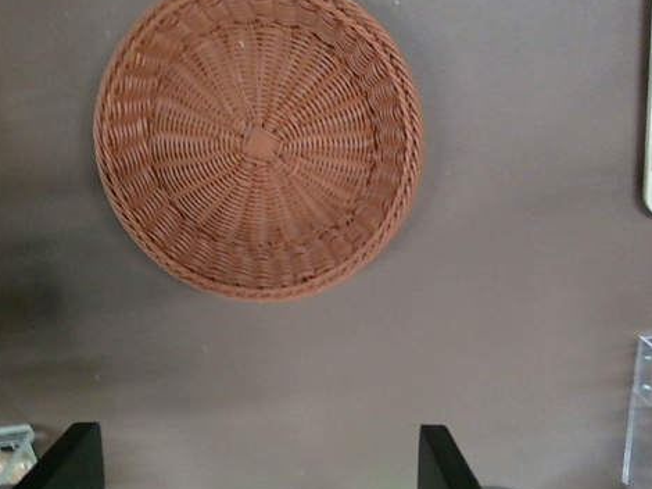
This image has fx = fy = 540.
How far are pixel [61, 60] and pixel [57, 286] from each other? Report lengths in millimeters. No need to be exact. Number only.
237

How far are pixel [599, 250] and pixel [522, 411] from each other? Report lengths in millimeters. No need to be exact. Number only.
216

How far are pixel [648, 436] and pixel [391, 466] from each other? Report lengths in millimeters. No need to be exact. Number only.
321

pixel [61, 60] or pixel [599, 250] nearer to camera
pixel [61, 60]

